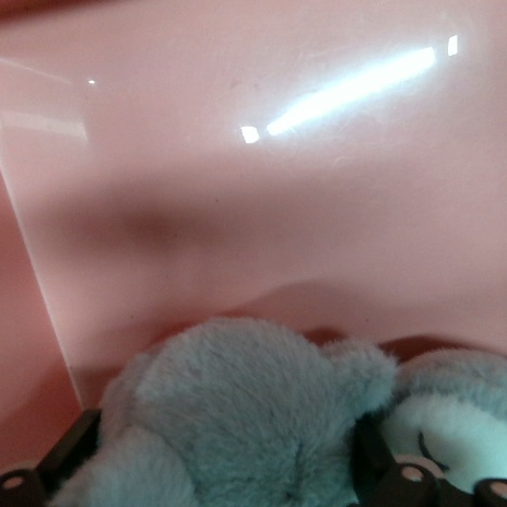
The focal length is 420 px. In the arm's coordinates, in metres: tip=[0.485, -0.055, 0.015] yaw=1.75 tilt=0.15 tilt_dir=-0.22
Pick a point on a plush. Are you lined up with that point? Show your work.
Plush: at (227, 423)
Going straight down, the gripper lands at: (230, 391)
Offset right in the image: about 0.005 m
Offset up in the image: about 0.024 m (measured in the arm's xy plane; from this camera angle, the point appears below the landing spot)
Image right, in the arm's axes = (cos(yaw), sin(yaw)) = (cos(1.75), sin(1.75)) = (-0.178, 0.984)
Image up, in the arm's axes = (-sin(yaw), cos(yaw)) = (-0.984, -0.178)
Move = offset right * image right + offset up * image up = 0.005 * (-0.178, 0.984) + 0.024 * (-0.984, -0.178) = (-0.025, 0.001) m
Goal = tip + move = (0.485, -0.055) + (-0.025, 0.001) = (0.460, -0.054) m
Length of the move = sqrt((-0.025)^2 + 0.001^2) = 0.025 m
Lined up (within 0.02 m)? 0.025 >= 0.02, so no
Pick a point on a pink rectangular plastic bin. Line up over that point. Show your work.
Pink rectangular plastic bin: at (131, 169)
Going straight down, the gripper lands at: (230, 391)
Offset right in the image: about -0.035 m
Offset up in the image: about 0.094 m
Image right, in the arm's axes = (cos(yaw), sin(yaw)) = (cos(1.75), sin(1.75)) = (-0.178, 0.984)
Image up, in the arm's axes = (-sin(yaw), cos(yaw)) = (-0.984, -0.178)
Move = offset right * image right + offset up * image up = -0.035 * (-0.178, 0.984) + 0.094 * (-0.984, -0.178) = (-0.086, -0.051) m
Goal = tip + move = (0.485, -0.055) + (-0.086, -0.051) = (0.399, -0.106) m
Length of the move = sqrt((-0.086)^2 + (-0.051)^2) = 0.100 m
Lined up before moving (within 0.02 m)? 0.100 >= 0.02, so no
